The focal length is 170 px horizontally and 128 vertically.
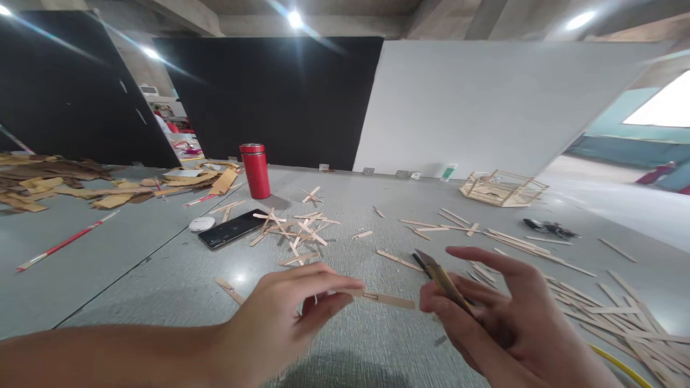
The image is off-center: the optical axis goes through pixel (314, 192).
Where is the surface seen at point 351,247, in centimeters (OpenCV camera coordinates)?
(8.4, 16.5, 39.5)

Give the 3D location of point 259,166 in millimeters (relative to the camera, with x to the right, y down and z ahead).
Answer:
(-158, -102, 512)

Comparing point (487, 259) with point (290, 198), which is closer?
point (487, 259)

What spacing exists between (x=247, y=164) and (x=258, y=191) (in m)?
0.12

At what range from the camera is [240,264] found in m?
0.34

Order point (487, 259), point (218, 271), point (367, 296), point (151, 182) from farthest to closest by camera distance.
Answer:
point (151, 182)
point (218, 271)
point (367, 296)
point (487, 259)

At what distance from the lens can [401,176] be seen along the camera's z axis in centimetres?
83.3

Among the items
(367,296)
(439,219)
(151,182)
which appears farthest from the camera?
(151,182)

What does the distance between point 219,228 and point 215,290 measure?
7.08 inches

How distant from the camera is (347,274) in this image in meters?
0.33

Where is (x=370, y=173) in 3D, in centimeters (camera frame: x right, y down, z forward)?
(27.7, -12.3, 84.8)

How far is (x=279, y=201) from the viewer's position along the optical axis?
22.51 inches

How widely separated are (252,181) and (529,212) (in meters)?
0.91

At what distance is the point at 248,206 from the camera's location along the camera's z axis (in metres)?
0.53

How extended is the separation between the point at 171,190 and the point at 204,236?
332 mm

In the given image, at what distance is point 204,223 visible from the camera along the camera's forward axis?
1.407 ft

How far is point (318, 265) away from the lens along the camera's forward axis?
0.18m

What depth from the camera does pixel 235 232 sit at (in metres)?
0.41

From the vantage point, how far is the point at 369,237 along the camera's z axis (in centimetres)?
42.8

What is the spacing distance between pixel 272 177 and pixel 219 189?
22.5 cm

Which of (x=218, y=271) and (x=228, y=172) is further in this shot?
(x=228, y=172)

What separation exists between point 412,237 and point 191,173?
2.760 ft
